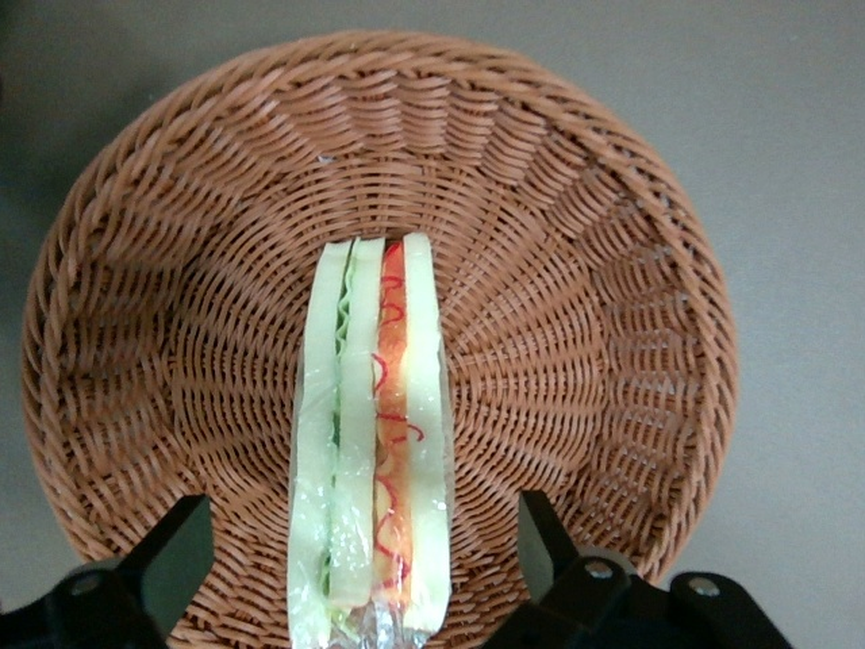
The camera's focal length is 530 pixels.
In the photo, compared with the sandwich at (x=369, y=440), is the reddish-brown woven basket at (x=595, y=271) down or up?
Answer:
Up.
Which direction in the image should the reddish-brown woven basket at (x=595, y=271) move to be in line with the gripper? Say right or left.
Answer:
Left.
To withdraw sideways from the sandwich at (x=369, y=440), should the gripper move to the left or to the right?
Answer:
Right.
